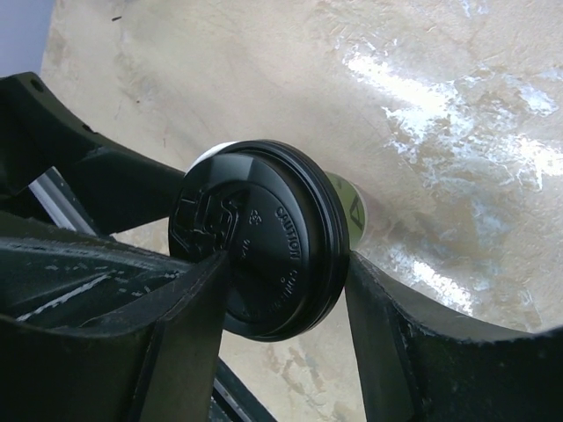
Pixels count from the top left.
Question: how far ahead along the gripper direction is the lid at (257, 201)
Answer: 1.2cm

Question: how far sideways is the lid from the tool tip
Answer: 1.1cm left

